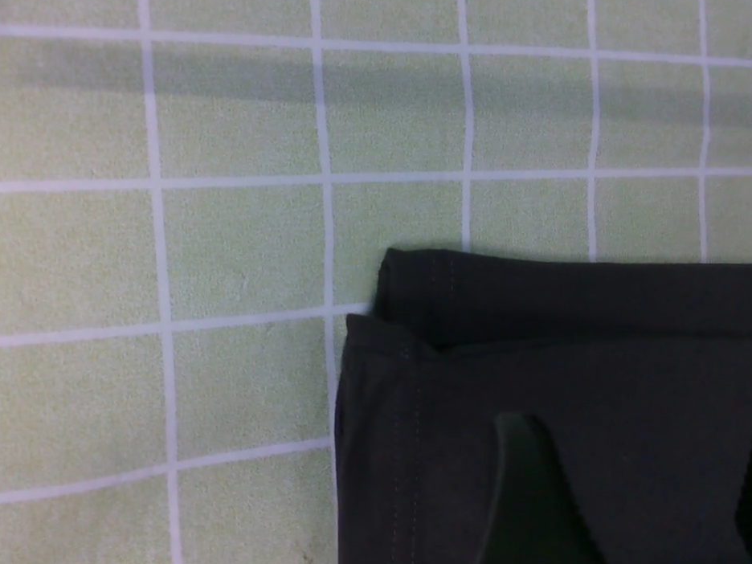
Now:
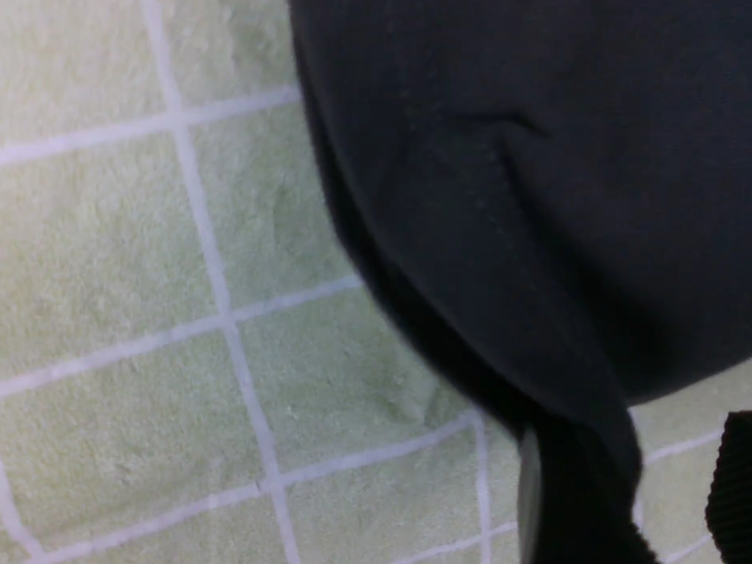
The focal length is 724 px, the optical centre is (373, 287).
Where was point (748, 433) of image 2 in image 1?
on the gripper
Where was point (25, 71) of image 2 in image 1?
out of view
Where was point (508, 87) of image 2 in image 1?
out of view
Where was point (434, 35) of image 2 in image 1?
out of view
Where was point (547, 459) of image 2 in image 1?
on the gripper
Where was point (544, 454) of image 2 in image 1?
on the gripper
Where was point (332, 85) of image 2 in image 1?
out of view
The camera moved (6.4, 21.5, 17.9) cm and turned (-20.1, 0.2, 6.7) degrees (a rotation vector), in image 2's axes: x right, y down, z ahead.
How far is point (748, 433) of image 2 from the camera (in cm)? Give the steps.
Same point in image 1: it moves with the camera, so can't triangulate
Estimated depth ~ 10.8 cm
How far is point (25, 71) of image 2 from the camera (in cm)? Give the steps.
Same point in image 1: out of view, so can't triangulate
Estimated depth ~ 11.6 cm
